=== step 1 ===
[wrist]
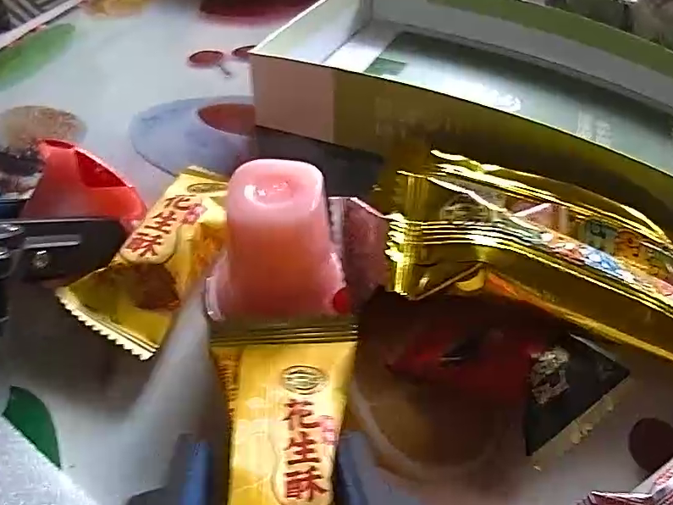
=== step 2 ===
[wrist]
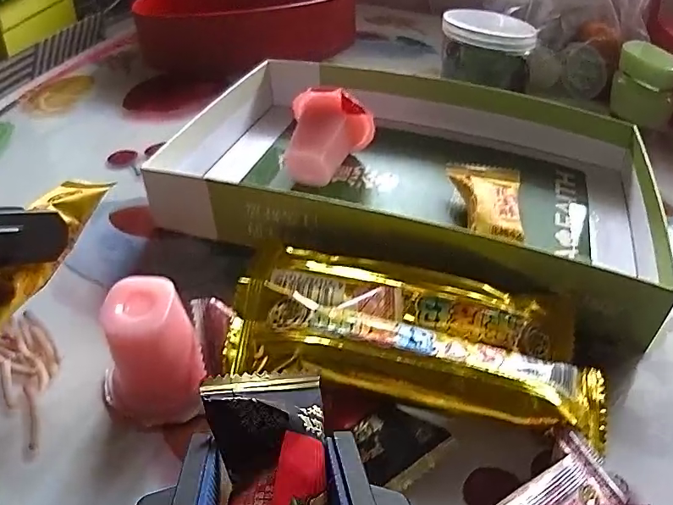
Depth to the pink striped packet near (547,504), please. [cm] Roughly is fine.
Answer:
13 cm or so.
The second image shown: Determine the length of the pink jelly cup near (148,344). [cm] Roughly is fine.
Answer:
Probably 6 cm.
